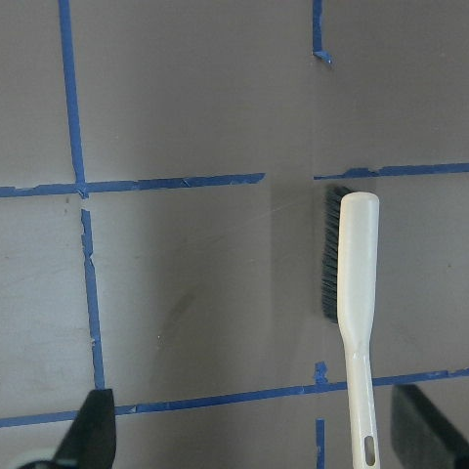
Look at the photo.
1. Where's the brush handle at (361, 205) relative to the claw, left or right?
right
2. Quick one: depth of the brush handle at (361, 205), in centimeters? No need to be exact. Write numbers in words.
forty-three centimetres
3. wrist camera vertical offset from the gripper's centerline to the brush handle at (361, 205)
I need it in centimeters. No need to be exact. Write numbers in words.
six centimetres up
